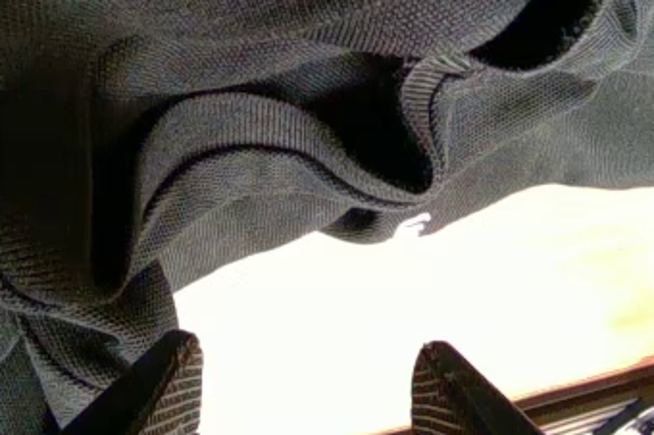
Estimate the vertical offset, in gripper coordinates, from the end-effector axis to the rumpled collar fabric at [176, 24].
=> 48 mm up
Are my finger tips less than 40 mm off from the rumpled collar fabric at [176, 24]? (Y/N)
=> N
